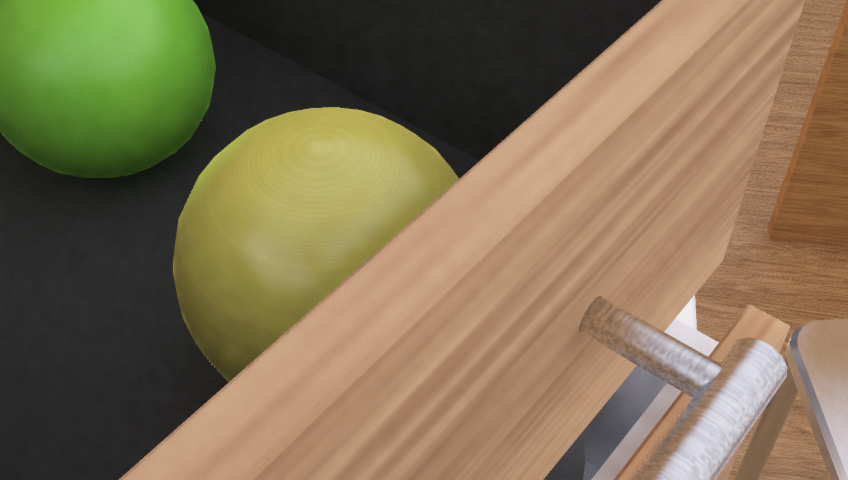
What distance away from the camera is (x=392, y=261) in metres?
0.14

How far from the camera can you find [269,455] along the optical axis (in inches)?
4.83

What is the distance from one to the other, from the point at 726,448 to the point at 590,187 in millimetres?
51

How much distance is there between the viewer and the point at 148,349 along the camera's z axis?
0.26 metres

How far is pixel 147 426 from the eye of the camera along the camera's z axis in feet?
0.79

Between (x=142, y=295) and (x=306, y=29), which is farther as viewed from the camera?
(x=306, y=29)

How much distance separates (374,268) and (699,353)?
0.08m

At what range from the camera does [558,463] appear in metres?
0.30

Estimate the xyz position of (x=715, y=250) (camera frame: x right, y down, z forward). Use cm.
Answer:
(7.3, 0.3, 26.4)

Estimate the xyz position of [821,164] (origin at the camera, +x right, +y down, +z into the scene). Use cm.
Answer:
(65.1, -12.4, 173.0)

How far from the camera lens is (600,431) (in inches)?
13.52

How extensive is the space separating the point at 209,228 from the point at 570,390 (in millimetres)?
79

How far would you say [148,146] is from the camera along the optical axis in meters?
0.27

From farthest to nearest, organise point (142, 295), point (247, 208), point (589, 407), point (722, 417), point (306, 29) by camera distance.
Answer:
point (306, 29) → point (142, 295) → point (589, 407) → point (247, 208) → point (722, 417)

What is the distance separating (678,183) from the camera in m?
0.21

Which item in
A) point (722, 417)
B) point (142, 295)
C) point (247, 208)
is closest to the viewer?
point (722, 417)

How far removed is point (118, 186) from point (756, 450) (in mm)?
1135

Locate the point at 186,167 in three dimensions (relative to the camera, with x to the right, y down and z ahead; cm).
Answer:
(-6.7, -2.1, 29.9)

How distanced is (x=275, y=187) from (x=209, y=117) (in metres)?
0.12

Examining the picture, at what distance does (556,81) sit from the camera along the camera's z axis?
264 mm

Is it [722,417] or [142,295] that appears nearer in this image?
[722,417]

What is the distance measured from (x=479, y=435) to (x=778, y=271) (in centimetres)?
174.8

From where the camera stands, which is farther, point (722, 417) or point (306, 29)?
point (306, 29)
